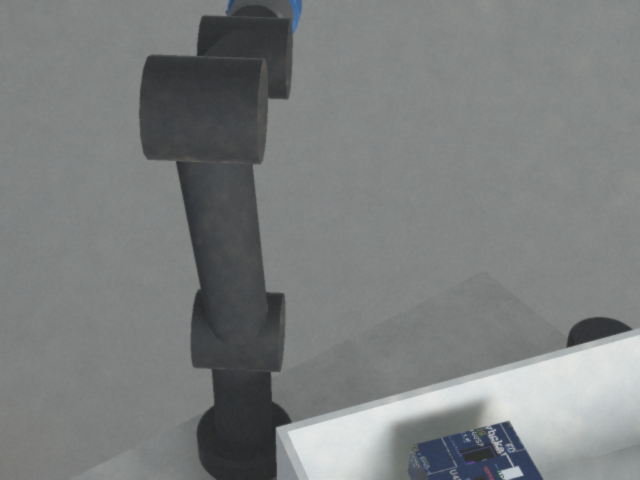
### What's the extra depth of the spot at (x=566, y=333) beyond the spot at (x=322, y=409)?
About 1.39 metres.

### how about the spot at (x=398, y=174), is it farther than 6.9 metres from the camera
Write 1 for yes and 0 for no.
0

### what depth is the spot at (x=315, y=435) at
About 1.02 metres.

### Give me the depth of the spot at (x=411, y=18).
About 3.76 metres.

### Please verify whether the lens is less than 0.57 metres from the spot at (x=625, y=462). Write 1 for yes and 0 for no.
0

